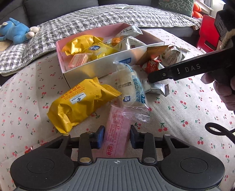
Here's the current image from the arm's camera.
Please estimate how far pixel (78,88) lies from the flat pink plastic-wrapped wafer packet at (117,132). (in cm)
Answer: roughly 9 cm
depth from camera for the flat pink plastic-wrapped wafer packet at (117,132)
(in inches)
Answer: roughly 5 in
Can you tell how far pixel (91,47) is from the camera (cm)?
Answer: roughly 26 cm
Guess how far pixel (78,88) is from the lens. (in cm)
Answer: roughly 16 cm
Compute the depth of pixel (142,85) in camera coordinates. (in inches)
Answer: roughly 7 in
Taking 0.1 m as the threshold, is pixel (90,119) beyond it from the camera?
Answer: yes
